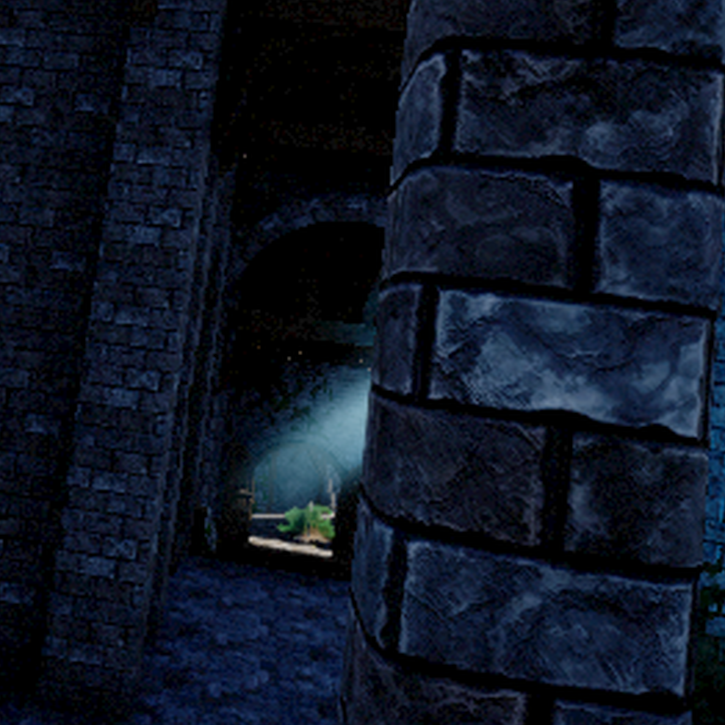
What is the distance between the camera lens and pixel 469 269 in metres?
1.52

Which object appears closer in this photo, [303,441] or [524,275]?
[524,275]

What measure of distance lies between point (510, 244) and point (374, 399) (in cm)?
44

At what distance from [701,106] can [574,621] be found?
33.3 inches

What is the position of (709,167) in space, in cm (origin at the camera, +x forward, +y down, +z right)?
(157, -33, 54)

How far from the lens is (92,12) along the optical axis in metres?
7.95

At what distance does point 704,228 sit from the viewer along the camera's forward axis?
5.15ft

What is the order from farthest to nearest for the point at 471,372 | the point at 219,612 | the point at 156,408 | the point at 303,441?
the point at 303,441 > the point at 219,612 > the point at 156,408 > the point at 471,372

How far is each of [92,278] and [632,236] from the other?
7154 millimetres

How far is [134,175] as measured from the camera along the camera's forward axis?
306 inches

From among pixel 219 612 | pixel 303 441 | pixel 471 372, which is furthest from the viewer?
pixel 303 441

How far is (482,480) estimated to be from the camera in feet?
5.01

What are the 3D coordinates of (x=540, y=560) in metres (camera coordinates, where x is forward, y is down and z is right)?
(1.54, 0.30, 0.26)

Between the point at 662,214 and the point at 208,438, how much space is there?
15421 millimetres

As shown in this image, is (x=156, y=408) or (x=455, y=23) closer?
(x=455, y=23)

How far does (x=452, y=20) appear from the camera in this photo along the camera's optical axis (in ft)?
5.04

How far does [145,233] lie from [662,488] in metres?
6.82

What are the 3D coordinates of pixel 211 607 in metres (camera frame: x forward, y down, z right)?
(11.63, 3.05, -1.99)

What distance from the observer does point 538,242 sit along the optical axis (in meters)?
1.53

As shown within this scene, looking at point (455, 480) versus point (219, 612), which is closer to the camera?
point (455, 480)

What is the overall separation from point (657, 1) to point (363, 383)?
25.0 metres

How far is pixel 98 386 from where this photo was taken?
25.5 feet

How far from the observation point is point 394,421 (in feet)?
5.22
